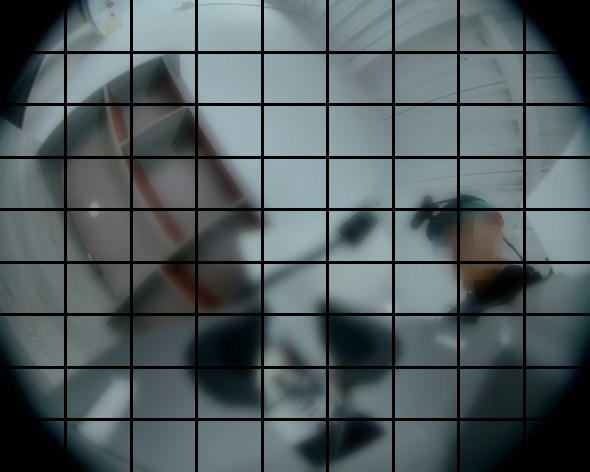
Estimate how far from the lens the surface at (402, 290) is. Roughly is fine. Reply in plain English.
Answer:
Approximately 244 cm.
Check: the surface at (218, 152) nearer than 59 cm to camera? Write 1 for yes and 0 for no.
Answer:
1
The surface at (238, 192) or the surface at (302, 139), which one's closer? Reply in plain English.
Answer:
Going with the surface at (238, 192).
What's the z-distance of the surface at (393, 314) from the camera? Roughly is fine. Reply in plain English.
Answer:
Approximately 7 cm.
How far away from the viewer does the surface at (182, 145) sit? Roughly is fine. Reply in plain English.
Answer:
Looks like 34 cm.
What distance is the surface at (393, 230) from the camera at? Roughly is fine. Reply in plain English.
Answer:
I'd say 187 cm.
